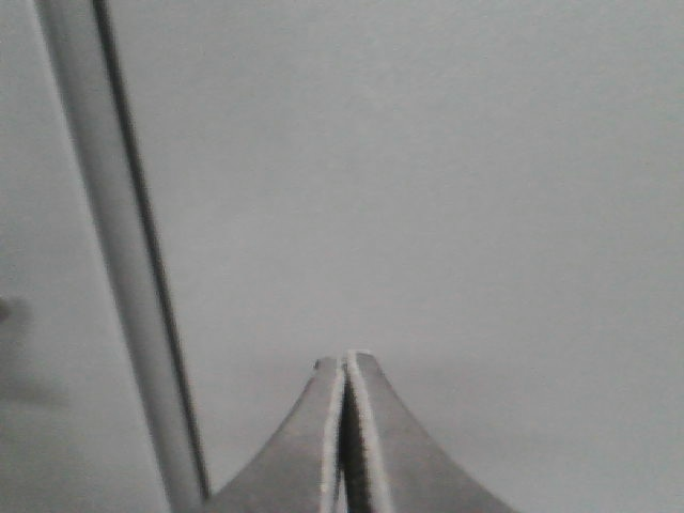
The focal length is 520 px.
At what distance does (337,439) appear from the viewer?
83 millimetres

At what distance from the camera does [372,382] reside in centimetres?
9.8

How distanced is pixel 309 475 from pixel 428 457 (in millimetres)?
17

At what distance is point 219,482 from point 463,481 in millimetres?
337

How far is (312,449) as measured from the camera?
0.08m

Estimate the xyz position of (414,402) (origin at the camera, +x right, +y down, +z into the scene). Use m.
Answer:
(0.047, 0.098, 0.327)

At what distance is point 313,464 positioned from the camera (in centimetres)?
7.2

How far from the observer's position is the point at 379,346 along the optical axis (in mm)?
314

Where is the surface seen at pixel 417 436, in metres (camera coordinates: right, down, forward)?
(0.012, 0.029, 0.081)

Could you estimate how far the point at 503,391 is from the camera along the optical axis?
320mm

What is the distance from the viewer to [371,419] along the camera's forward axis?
0.278 feet

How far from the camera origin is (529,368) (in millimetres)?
312

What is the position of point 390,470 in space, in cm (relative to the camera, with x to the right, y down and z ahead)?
(0.7, 3.0, 7.0)

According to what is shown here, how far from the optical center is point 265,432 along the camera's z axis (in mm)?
344

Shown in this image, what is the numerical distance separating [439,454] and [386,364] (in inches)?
9.70
